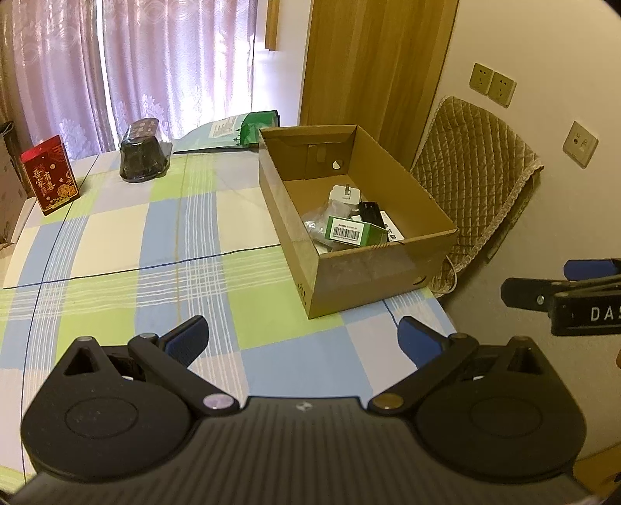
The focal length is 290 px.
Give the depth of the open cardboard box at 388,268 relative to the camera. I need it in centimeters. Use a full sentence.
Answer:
The open cardboard box at 388,268 lies at roughly 36.0cm from the camera.
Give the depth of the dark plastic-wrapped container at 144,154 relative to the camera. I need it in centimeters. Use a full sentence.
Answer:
The dark plastic-wrapped container at 144,154 lies at roughly 55.0cm from the camera.
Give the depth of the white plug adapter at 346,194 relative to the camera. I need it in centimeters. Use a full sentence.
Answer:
The white plug adapter at 346,194 lies at roughly 54.4cm from the camera.
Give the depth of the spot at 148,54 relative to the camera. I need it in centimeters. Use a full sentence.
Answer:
The spot at 148,54 lies at roughly 107.2cm from the camera.
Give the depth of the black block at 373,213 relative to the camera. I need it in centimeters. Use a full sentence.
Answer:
The black block at 373,213 lies at roughly 51.0cm from the camera.
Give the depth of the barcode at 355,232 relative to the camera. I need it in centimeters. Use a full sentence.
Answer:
The barcode at 355,232 lies at roughly 34.5cm from the camera.
